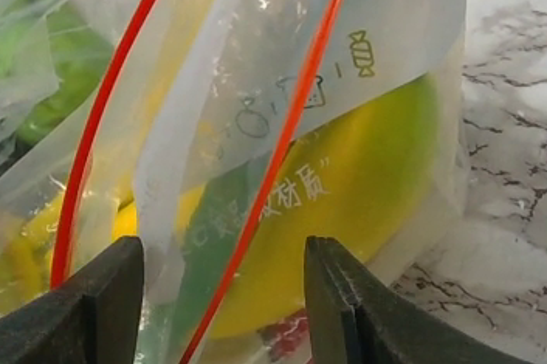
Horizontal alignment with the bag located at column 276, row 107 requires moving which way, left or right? Right.
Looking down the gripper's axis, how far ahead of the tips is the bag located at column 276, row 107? ~1.4 cm.
